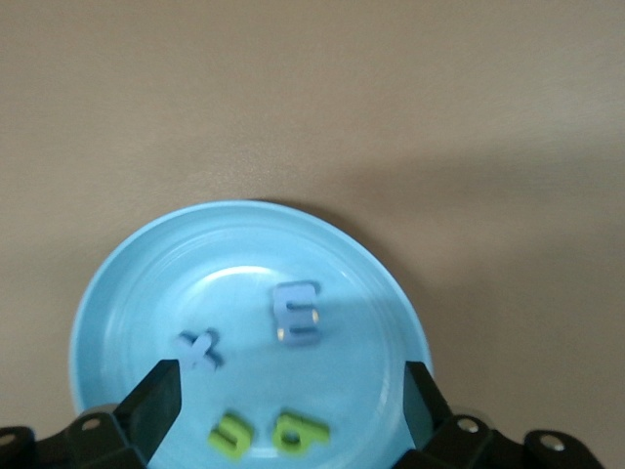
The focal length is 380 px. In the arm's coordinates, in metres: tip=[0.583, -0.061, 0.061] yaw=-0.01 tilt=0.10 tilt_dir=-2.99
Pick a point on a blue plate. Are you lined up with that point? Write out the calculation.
Blue plate: at (200, 269)
Going straight down, the gripper lands at: (306, 338)
Offset right in the image ≈ -0.061 m
Offset up in the image ≈ 0.039 m
Image right, in the arm's axes = (cos(yaw), sin(yaw)) = (cos(-0.01), sin(-0.01)) = (1.000, -0.010)
Image up, in the arm's axes = (-sin(yaw), cos(yaw)) = (0.010, 1.000)
Move = offset right * image right + offset up * image up = -0.061 * (1.000, -0.010) + 0.039 * (0.010, 1.000) = (-0.061, 0.040) m
Goal = tip + move = (0.583, -0.061) + (-0.061, 0.040) = (0.522, -0.021) m
Distance to move = sqrt((-0.061)^2 + 0.040^2) = 0.073 m
Lined up (within 0.02 m)? 0.073 >= 0.02, so no
